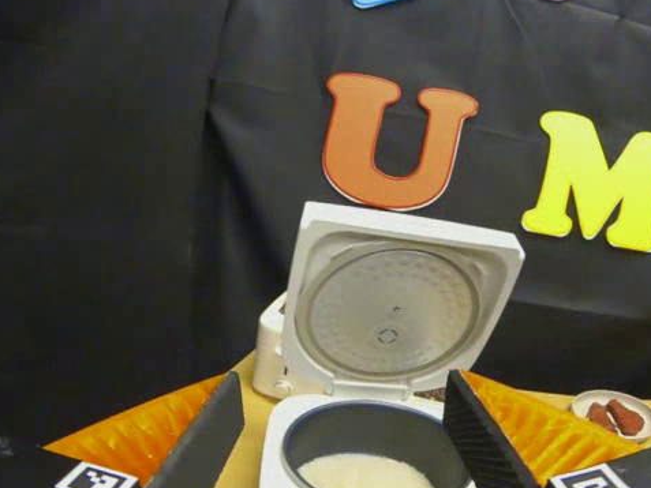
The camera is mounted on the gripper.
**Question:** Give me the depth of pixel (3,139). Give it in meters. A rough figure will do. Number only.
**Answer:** 0.53

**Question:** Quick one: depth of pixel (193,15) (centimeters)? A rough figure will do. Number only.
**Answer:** 73

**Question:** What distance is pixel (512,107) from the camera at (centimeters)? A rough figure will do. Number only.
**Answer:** 79

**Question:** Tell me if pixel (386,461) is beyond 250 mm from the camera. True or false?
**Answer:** True

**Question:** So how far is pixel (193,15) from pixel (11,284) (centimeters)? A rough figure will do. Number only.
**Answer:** 67

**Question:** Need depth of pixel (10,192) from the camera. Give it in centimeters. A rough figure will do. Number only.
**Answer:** 56

